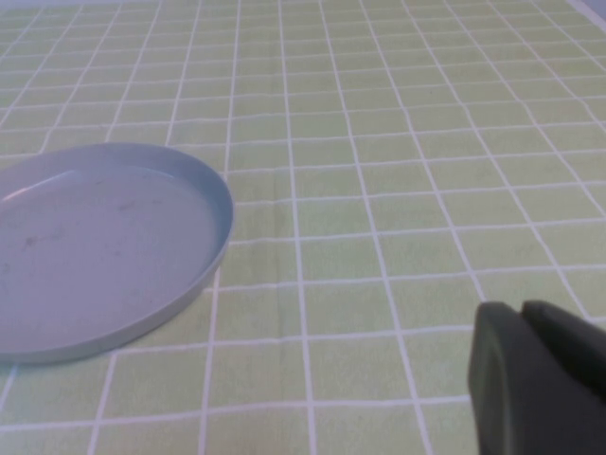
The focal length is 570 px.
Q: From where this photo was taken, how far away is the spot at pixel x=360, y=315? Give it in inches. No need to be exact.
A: 12 in
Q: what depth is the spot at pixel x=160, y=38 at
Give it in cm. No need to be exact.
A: 62 cm
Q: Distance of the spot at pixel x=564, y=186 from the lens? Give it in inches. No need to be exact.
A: 15 in
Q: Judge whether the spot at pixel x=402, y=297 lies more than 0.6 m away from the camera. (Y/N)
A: N
